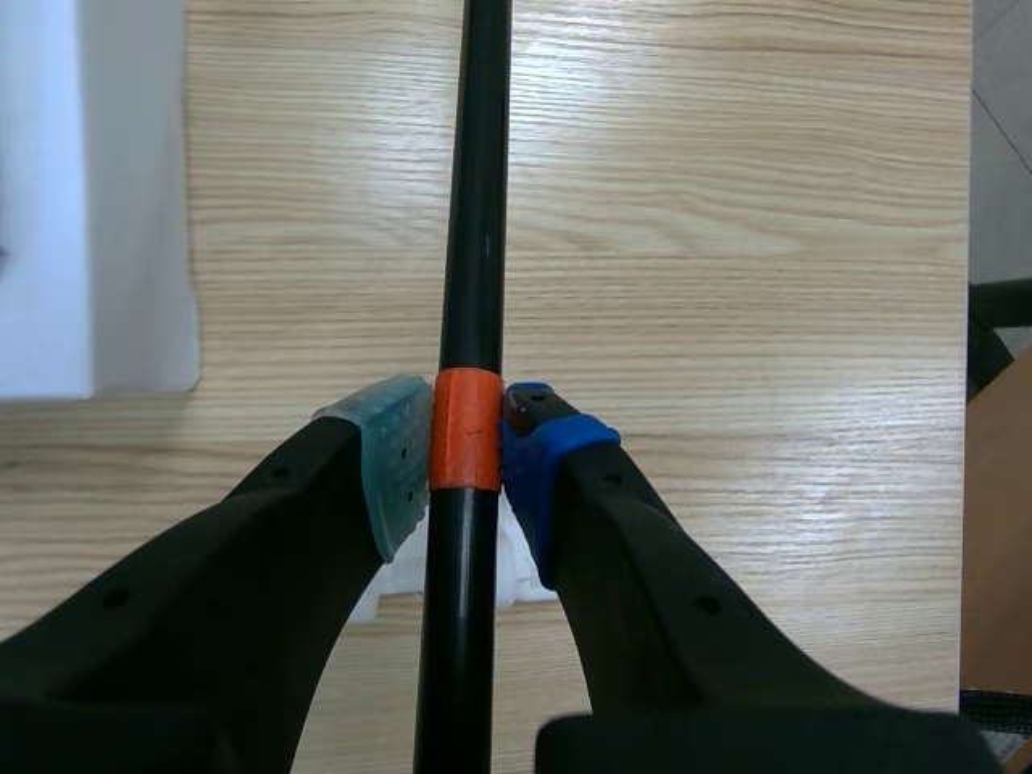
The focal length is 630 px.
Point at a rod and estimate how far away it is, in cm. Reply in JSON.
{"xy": [457, 660], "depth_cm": 10.7}
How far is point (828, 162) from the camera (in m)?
0.284
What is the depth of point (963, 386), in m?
0.297
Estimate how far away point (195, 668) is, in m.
0.063
